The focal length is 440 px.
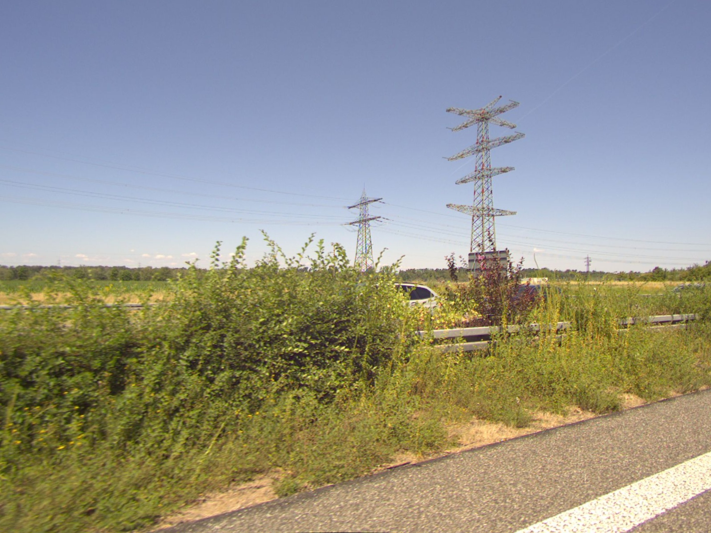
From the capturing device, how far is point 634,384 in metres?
5.64

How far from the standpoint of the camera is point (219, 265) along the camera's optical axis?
4.40 m

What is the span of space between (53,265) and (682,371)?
770 cm

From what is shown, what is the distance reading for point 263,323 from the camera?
4.40 metres

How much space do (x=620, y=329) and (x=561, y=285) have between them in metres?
1.07

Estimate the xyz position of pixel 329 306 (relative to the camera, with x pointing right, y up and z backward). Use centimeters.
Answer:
(-28, -41, -463)

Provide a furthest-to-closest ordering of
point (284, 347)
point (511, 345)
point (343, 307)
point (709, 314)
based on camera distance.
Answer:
point (709, 314) > point (511, 345) > point (343, 307) > point (284, 347)

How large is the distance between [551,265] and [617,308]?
1.68 m

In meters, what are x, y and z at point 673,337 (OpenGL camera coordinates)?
(5.26, -1.12, -7.36)

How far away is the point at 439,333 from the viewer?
5451 millimetres

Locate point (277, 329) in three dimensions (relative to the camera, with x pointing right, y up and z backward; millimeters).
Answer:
(-748, -579, -4127)

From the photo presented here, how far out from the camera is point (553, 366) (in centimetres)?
530

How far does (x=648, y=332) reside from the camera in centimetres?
721

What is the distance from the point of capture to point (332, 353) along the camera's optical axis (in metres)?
4.65

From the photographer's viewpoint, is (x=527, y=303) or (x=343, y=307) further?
(x=527, y=303)

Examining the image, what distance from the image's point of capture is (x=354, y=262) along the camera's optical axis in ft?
15.8

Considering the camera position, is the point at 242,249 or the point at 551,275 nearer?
the point at 242,249

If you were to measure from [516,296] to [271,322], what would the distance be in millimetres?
3813

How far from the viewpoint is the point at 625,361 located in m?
6.02

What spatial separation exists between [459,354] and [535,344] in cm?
137

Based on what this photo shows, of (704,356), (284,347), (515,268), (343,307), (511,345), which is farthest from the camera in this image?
(704,356)

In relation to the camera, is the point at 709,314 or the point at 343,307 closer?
the point at 343,307

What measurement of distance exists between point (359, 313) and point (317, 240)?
947 millimetres
